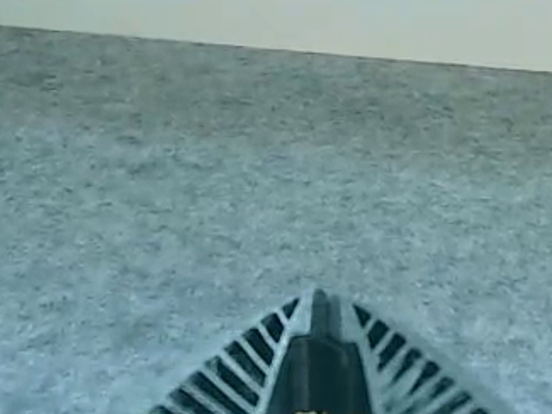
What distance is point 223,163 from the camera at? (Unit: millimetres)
364
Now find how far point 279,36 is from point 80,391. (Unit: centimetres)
26.2
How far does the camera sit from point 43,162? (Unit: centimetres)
37.0
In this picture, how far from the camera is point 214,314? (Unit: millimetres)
287
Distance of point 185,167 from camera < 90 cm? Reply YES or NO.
YES
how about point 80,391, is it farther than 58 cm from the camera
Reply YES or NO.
NO
